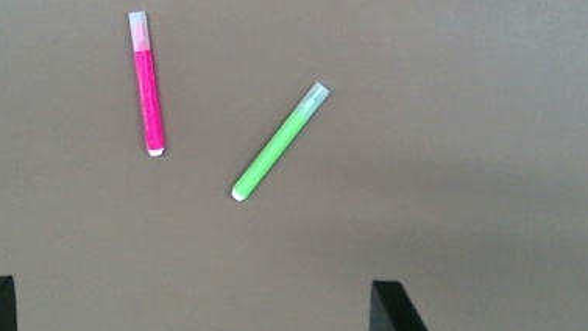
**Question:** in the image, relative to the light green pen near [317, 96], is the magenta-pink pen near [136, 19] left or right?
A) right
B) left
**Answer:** B

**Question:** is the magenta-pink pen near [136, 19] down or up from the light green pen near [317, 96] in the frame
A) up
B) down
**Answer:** A

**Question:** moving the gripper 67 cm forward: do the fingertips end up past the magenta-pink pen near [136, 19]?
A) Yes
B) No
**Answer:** A

